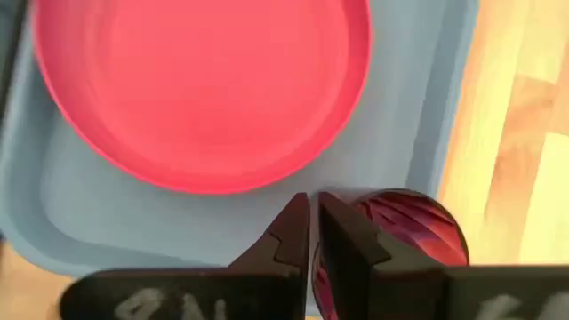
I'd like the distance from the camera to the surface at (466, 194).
11.2 in
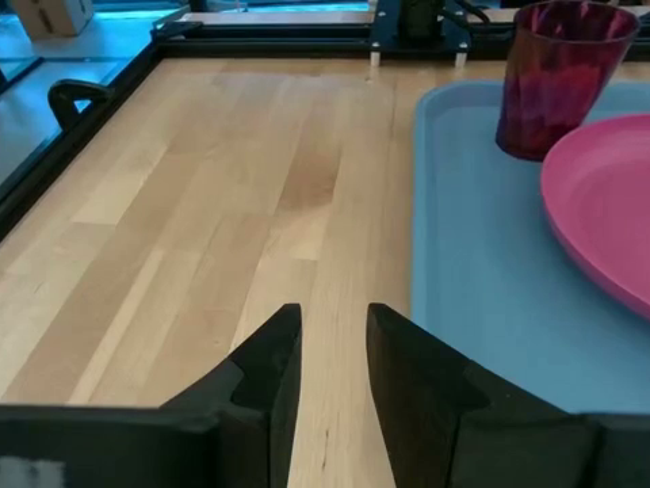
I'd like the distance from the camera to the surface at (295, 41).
24.2 in
